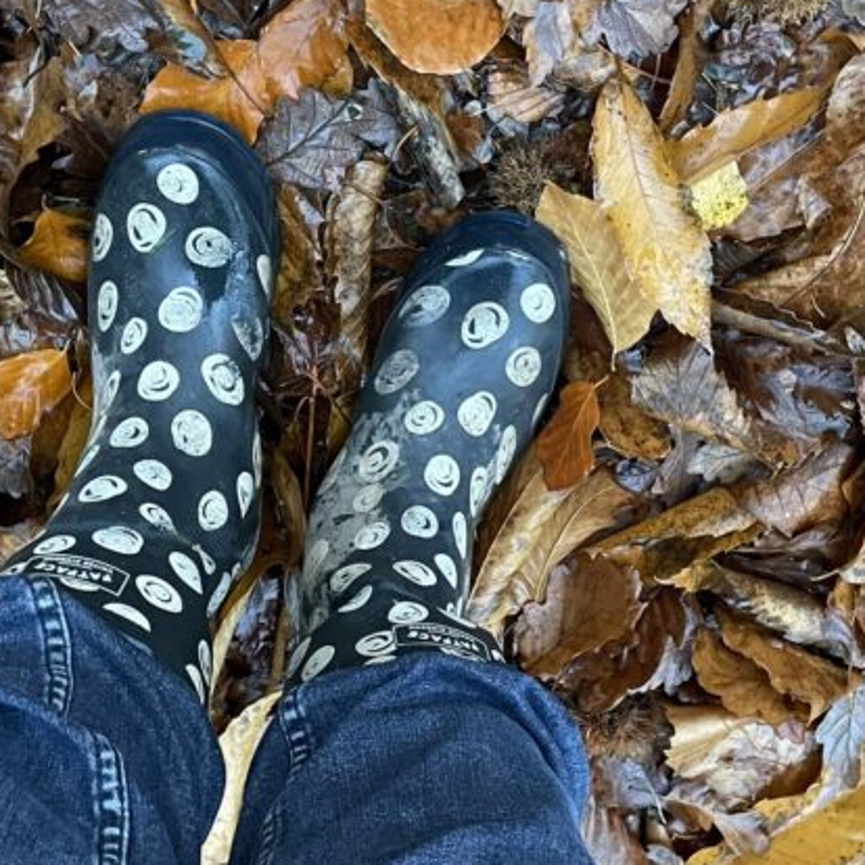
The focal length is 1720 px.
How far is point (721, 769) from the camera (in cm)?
86.8
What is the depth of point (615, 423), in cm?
87.1
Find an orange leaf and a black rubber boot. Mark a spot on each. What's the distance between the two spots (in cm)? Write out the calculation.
Orange leaf: at (258, 69), depth: about 83.8 cm
Black rubber boot: at (170, 389), depth: about 83.8 cm
Difference across the image: about 16.2 cm
Depth difference = 83.8 - 83.8 = 0.0 cm
Total distance = sqrt(difference across the image^2 + depth difference^2) = sqrt(16.2^2 + 0.0^2) = 16.2 cm
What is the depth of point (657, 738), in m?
0.865
